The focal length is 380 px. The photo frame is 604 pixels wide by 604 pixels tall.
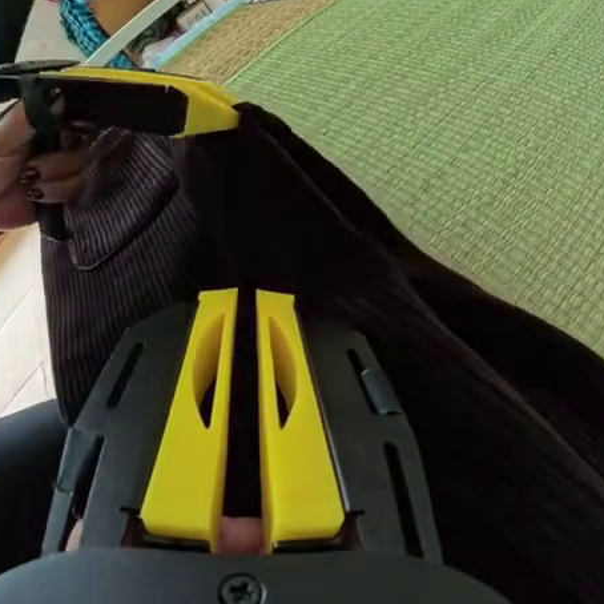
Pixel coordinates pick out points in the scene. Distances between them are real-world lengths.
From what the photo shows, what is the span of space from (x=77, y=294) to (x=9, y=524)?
0.232 m

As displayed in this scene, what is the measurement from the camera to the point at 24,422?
295mm

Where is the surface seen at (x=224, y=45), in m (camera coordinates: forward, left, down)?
(0.577, 0.125, -0.461)

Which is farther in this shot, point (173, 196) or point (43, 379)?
point (43, 379)

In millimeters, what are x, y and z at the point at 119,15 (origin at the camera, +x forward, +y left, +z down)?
(1649, 1002, -1694)

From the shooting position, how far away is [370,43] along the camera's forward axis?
15.50 inches

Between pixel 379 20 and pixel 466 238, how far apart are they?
36.4cm

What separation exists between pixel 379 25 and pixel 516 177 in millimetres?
310

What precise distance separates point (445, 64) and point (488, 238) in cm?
21.6

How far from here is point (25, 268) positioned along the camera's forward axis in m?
2.076

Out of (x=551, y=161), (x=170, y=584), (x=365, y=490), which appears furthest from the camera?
(x=551, y=161)

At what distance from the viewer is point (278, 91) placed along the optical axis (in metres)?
0.418

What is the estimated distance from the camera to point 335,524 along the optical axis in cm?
6.1

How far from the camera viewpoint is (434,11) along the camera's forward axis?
0.379 m

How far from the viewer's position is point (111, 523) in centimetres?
5.3

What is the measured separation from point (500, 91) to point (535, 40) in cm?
10.1

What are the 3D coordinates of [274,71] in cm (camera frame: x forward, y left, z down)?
(44.8, 2.8, -30.6)

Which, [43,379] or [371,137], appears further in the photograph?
[43,379]

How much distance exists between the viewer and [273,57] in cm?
47.1

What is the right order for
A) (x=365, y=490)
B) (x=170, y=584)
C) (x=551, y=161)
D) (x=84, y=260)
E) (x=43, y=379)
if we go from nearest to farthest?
(x=170, y=584), (x=365, y=490), (x=551, y=161), (x=84, y=260), (x=43, y=379)

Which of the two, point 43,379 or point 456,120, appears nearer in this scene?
point 456,120

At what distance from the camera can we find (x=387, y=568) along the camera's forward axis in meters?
0.049

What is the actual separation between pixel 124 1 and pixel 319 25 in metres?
2.053
